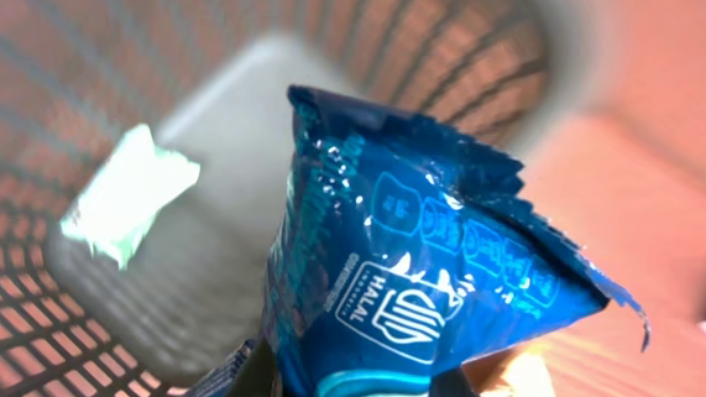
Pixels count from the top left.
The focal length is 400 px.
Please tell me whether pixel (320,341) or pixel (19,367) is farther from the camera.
Pixel (19,367)
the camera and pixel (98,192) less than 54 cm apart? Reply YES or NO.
YES
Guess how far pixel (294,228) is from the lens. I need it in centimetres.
7.7 cm
